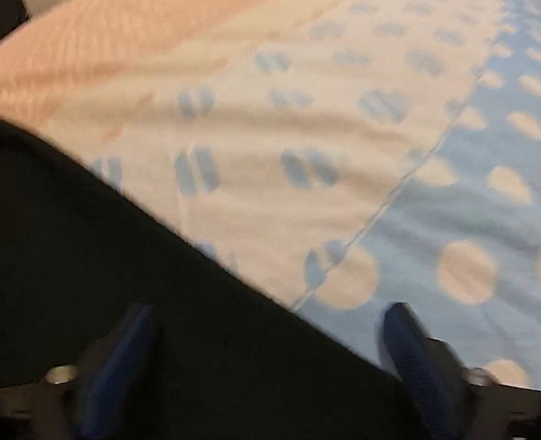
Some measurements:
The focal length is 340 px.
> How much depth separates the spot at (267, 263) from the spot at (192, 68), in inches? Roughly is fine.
4 inches
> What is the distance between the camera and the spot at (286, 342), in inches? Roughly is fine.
5 inches
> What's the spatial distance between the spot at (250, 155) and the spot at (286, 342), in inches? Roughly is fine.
4 inches
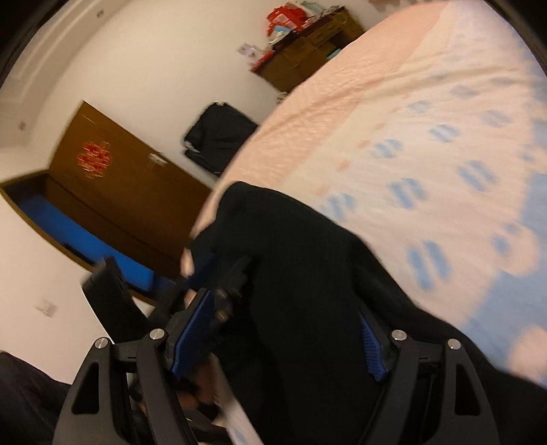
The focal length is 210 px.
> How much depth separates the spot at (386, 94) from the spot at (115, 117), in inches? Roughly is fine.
43 inches
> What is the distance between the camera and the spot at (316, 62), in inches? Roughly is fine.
50 inches
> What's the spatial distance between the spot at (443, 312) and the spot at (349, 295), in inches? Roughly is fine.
2 inches
